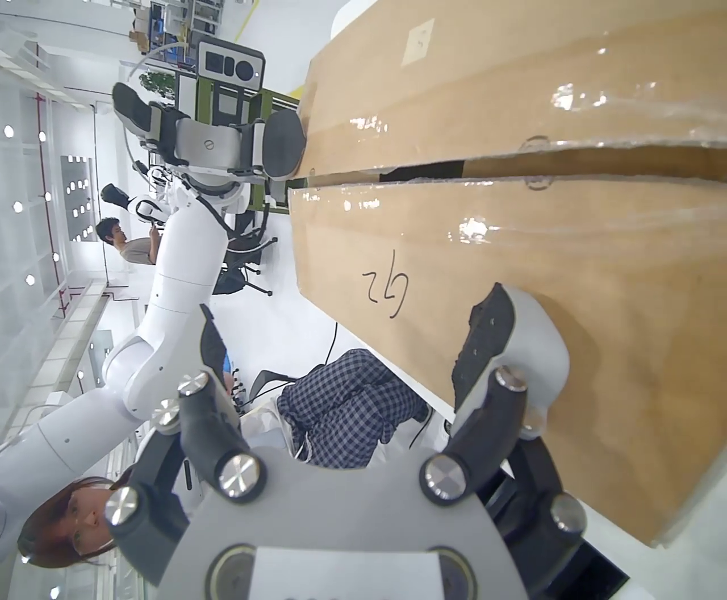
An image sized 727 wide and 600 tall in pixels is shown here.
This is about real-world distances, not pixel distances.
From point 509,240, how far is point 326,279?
17.5 centimetres

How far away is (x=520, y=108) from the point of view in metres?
0.102

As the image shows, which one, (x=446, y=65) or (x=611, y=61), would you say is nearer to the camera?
(x=611, y=61)

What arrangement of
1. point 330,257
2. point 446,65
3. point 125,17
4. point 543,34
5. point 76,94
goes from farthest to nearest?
point 76,94 > point 125,17 > point 330,257 > point 446,65 > point 543,34

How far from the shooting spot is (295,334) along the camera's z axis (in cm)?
228.6

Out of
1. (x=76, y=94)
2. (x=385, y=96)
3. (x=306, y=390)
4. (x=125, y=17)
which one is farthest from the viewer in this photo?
(x=76, y=94)

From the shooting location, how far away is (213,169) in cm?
25.8

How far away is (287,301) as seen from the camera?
236.3 centimetres

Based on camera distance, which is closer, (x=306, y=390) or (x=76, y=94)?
(x=306, y=390)

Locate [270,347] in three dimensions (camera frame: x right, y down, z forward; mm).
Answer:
(-855, 590, 2763)

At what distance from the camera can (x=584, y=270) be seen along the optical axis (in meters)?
0.090

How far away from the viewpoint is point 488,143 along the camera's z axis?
0.114 m

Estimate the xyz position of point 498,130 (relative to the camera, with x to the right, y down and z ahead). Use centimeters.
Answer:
(6.1, -6.7, 11.0)

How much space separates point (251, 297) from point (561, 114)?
3.327 meters

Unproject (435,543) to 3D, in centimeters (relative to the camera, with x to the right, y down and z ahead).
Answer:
(1.6, 4.8, 4.8)

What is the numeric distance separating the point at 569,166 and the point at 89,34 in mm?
6563

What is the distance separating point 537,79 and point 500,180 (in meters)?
0.039

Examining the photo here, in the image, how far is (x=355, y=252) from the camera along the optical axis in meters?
0.212

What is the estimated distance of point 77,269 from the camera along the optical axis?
5230 mm

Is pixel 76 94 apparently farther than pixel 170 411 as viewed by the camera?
Yes

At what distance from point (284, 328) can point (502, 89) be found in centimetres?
249.0

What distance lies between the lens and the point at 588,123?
8.4cm

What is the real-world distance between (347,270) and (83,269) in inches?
296.31
